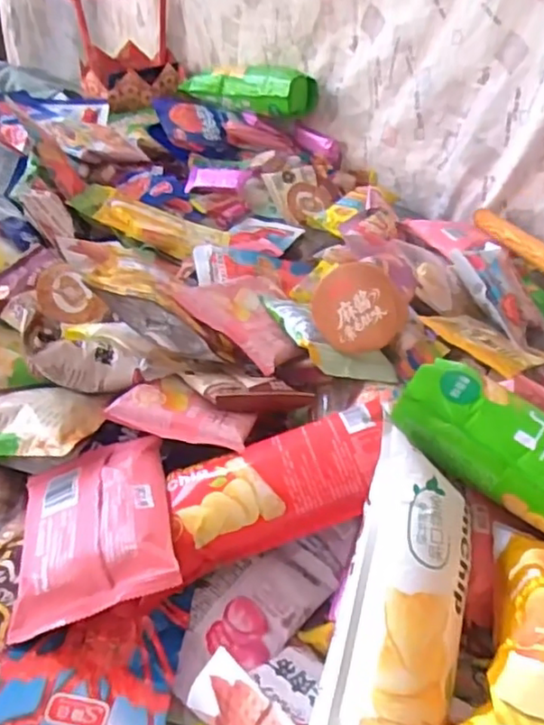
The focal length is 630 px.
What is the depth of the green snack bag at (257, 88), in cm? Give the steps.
Edges: (182, 82), (318, 97)
Real size ~ 20.6 cm
Size in the image = sqrt((318 - 182)**2 + (97 - 82)**2) = 137 px
Depth = focal length * real size / size in the image = 630 * 20.6 / 137 = 94.7 cm
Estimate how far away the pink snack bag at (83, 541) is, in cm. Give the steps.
Edges: (160, 439), (6, 644)
Real size ~ 17.3 cm
Size in the image = sqrt((160 - 6)**2 + (644 - 439)**2) = 256 px
Depth = focal length * real size / size in the image = 630 * 17.3 / 256 = 42.6 cm
